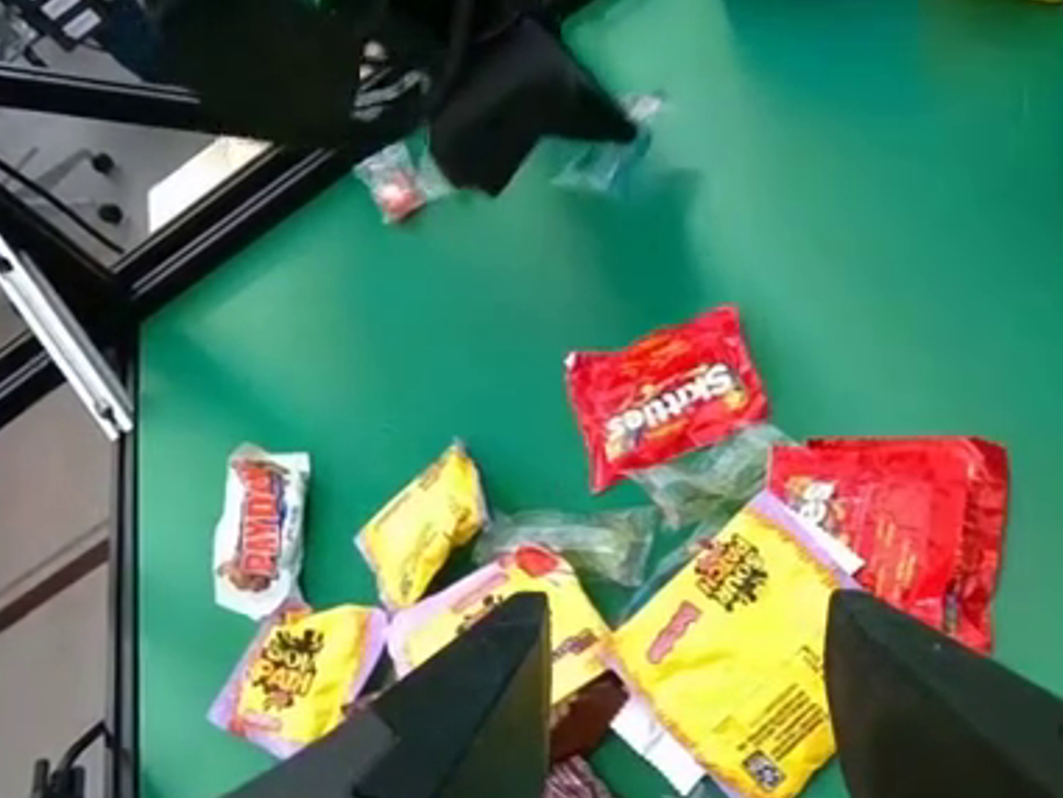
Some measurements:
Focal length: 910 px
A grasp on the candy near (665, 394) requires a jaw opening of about 80 millimeters.
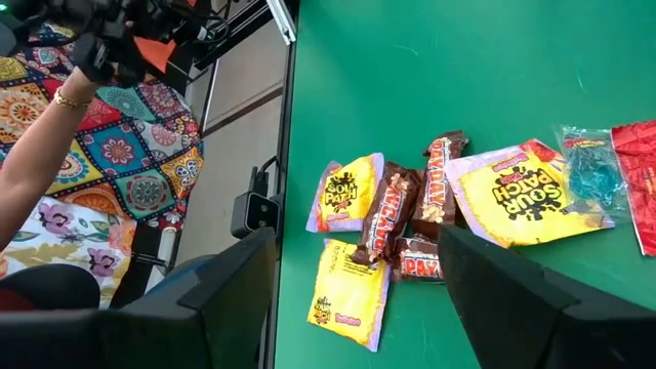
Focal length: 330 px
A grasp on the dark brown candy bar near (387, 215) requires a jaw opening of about 32 millimeters.
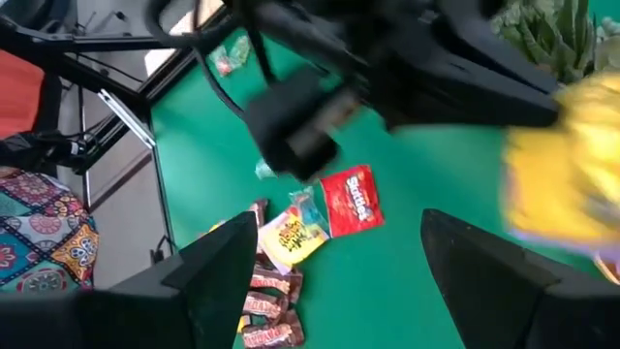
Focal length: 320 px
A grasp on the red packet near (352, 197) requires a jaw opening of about 70 millimeters.
